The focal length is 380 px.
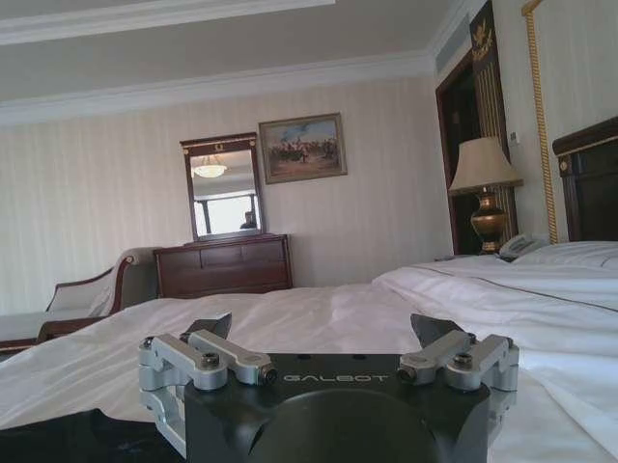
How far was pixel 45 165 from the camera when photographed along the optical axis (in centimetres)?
354.7

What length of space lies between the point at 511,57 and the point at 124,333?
2.479 m

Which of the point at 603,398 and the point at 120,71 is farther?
the point at 120,71

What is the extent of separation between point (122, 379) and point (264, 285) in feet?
7.852

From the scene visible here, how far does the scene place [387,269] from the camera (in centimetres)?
351.7

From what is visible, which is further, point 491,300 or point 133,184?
point 133,184

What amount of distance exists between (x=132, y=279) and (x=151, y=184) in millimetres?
1007

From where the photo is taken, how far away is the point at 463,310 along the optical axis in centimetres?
85.0

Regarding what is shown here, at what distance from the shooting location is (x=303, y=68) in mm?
3512

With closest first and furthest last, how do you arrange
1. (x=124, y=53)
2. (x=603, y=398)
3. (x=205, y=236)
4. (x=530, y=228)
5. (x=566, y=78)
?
(x=603, y=398) < (x=566, y=78) < (x=530, y=228) < (x=124, y=53) < (x=205, y=236)

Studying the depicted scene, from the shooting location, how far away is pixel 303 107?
3534mm

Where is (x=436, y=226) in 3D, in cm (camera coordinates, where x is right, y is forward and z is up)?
(122.3, 351.5, 7.4)

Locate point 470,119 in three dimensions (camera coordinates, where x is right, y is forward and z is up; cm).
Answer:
(142.0, 323.5, 99.0)

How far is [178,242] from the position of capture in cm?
354.1

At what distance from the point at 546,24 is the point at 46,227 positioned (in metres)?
4.130

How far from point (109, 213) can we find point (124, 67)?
1316 mm

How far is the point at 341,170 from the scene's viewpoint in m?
3.526

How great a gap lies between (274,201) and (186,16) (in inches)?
63.60

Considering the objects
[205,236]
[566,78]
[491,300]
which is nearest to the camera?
[491,300]

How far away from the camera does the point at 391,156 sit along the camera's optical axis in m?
3.525

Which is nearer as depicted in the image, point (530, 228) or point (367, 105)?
point (530, 228)

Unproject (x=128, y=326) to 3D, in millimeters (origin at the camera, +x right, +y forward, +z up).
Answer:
(-595, 1272, -313)

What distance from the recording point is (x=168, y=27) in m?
2.655
